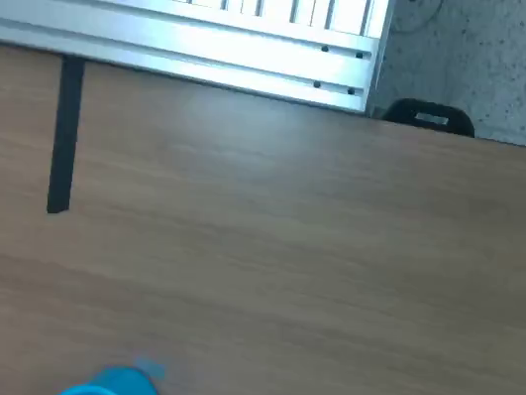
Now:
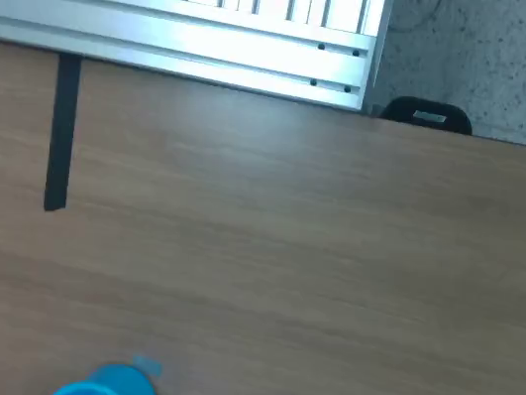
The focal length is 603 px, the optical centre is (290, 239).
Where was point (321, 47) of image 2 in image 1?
[324, 49]
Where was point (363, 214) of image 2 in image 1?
[366, 217]
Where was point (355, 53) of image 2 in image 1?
[358, 55]
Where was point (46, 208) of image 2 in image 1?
[48, 211]
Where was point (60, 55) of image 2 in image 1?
[63, 57]
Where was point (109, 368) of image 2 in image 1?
[112, 371]
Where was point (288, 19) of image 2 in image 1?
[292, 21]
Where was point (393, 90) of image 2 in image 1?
[395, 92]
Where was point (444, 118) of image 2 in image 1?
[446, 120]
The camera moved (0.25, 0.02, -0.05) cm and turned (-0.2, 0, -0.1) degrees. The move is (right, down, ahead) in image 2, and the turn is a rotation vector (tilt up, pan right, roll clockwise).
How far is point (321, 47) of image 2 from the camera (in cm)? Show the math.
Match in image 1: (324, 49)
Lens distortion: small
Corrected for the turn = (324, 49) rotated by (0.2, 0, 0.1) degrees = (324, 47)
Parallax in x = 324 - 321 = 3 px, too small to triangulate
Estimated depth ~ 51.6 cm
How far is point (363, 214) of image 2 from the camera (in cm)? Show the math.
Match in image 1: (366, 217)
Lens distortion: small
Corrected for the turn = (366, 217) rotated by (0.2, 0, 0.1) degrees = (366, 215)
Parallax in x = 366 - 363 = 3 px, too small to triangulate
Estimated depth ~ 58.8 cm
